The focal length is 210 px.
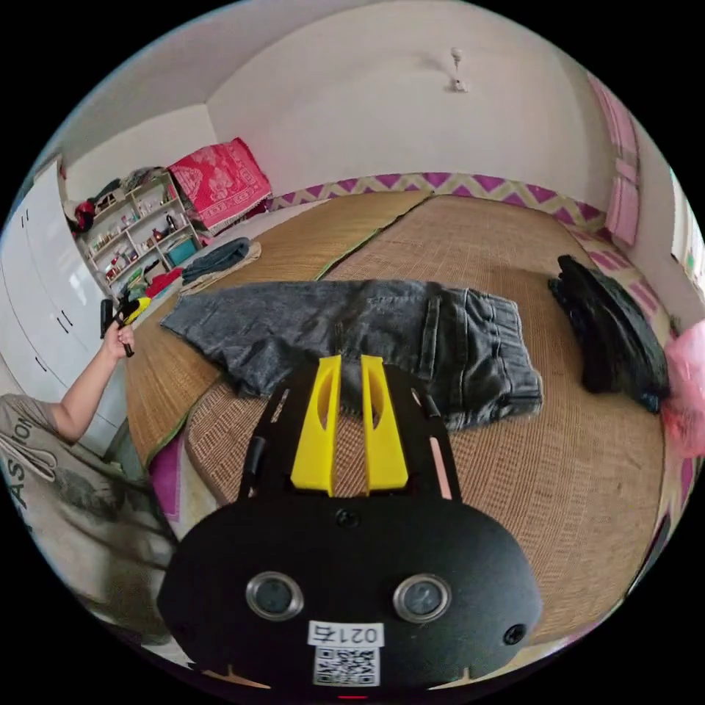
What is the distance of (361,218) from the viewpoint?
0.824m

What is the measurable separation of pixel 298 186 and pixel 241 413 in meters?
2.265

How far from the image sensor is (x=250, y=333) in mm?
389

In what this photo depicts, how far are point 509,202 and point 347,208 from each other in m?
1.075

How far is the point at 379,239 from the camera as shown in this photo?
0.624 m

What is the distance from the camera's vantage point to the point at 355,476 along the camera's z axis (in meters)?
0.215

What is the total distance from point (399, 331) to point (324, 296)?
197 millimetres

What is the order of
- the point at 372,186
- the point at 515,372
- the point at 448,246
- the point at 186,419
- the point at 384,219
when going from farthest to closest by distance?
1. the point at 372,186
2. the point at 384,219
3. the point at 448,246
4. the point at 186,419
5. the point at 515,372

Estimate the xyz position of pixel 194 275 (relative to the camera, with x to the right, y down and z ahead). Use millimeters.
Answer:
(-686, -354, 686)

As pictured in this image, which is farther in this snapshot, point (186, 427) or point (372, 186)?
point (372, 186)

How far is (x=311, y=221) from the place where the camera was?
38.86 inches

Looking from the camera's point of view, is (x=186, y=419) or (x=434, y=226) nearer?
(x=186, y=419)

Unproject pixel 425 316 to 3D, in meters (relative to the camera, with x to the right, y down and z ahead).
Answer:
(0.109, -0.067, 0.311)

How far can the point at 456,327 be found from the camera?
27.1cm

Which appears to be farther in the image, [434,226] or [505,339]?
[434,226]

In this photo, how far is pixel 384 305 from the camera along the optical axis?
0.353m

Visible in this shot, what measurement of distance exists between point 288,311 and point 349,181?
169.4 cm

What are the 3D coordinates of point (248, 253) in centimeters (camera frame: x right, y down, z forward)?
(-43.9, -42.9, 72.0)

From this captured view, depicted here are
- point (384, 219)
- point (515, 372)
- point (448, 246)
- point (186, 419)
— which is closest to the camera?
point (515, 372)

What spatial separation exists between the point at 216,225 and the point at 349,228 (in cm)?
175.8

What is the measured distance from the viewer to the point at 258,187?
5.370 ft

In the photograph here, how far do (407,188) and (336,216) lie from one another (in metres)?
0.762

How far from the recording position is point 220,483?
21.8cm
